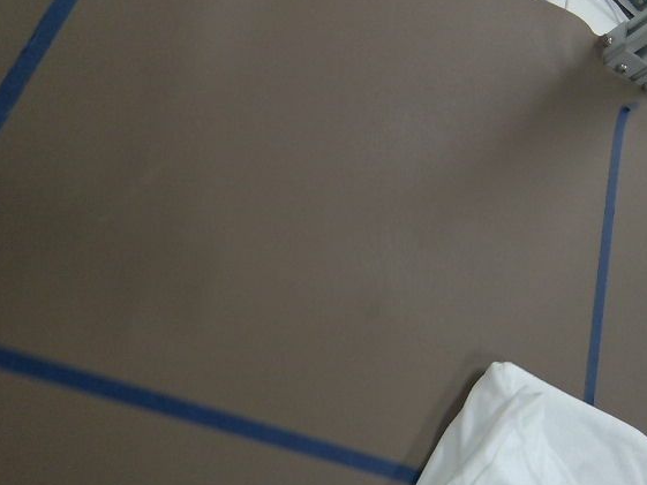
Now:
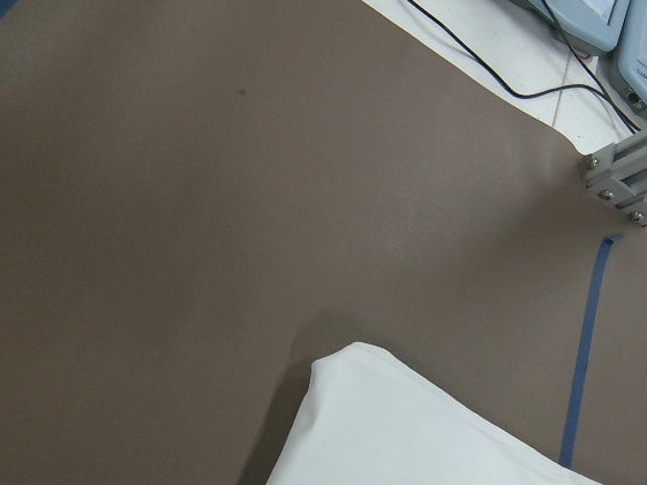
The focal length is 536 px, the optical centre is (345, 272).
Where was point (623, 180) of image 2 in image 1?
[636, 52]
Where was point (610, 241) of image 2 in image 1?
[627, 109]
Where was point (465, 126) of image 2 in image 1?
[497, 14]
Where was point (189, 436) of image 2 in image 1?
[314, 262]
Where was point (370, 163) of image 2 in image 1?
[423, 48]
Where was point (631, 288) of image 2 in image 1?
[646, 150]
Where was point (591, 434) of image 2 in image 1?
[620, 267]
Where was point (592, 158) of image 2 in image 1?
[607, 37]
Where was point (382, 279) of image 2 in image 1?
[443, 143]
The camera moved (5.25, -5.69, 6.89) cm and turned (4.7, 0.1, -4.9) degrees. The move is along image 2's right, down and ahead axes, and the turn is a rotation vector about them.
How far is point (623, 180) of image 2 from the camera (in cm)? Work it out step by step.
Same point in image 1: (636, 52)
Lens distortion: small
Corrected for the turn = (636, 52) rotated by (-4.7, -0.1, 4.9) degrees = (642, 126)
Parallax in y = 126 - 180 = -54 px
Pixels from centre = 126 - 272 = -146 px
Depth = (focal length * move down - pixels from centre * move ahead) / parallax = (536 * (-5.69) - (-146) * 6.89) / (-54) = (-3049.84 - (-1005.94)) / (-54) = -2043.9 / (-54) = 37.9 cm
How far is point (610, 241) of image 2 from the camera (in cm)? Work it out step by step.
Same point in image 1: (627, 109)
Lens distortion: small
Corrected for the turn = (627, 109) rotated by (-4.7, -0.1, 4.9) degrees = (631, 180)
Parallax in y = 180 - 241 = -61 px
Pixels from centre = 180 - 272 = -92 px
Depth = (focal length * move down - pixels from centre * move ahead) / parallax = (536 * (-5.69) - (-92) * 6.89) / (-61) = (-3049.84 - (-633.88)) / (-61) = -2415.96 / (-61) = 39.6 cm
